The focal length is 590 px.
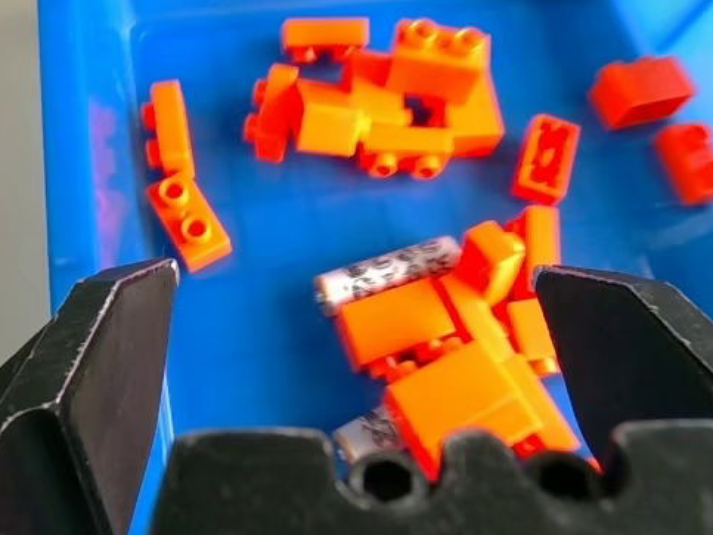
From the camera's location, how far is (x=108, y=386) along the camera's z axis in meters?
0.066

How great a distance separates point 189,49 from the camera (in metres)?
0.209

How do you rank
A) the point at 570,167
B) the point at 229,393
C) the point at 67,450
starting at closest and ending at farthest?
the point at 67,450 < the point at 229,393 < the point at 570,167

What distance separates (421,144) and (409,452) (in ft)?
0.311

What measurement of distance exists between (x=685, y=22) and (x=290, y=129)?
0.147m

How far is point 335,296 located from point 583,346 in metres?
0.086

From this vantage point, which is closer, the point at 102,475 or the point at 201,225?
the point at 102,475

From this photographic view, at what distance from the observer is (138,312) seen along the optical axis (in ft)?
0.257

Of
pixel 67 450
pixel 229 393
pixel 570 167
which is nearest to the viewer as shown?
pixel 67 450

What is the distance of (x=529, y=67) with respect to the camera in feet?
0.738

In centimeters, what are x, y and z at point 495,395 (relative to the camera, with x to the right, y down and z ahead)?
(3.4, 3.1, 14.5)

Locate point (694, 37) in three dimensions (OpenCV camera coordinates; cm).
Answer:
(11.8, -8.1, 21.0)

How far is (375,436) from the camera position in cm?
15.2

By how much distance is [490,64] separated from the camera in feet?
0.732

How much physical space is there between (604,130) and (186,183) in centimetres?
14.9

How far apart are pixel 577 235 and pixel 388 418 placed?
0.304ft

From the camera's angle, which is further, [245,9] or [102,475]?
[245,9]

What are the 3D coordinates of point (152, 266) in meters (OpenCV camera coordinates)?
(-0.031, 0.000, 0.088)

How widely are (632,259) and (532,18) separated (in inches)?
4.17

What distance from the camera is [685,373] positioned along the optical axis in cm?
6.7

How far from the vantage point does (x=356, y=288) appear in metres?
0.167

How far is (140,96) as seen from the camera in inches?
7.74

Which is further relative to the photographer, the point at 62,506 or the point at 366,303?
the point at 366,303
